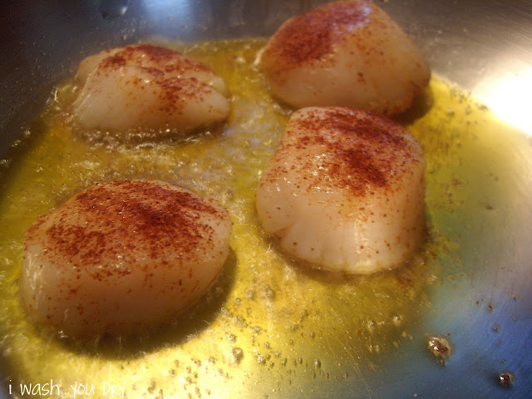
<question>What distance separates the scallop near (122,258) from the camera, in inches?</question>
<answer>5.2</answer>
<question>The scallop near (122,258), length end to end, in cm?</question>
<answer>4.3</answer>
